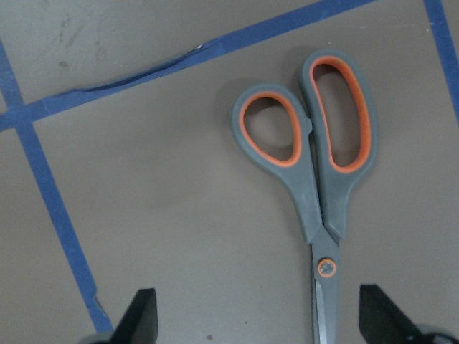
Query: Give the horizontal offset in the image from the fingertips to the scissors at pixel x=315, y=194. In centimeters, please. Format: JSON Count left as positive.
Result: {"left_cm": -3.5}
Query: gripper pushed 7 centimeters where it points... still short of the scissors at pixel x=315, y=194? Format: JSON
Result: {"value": false}
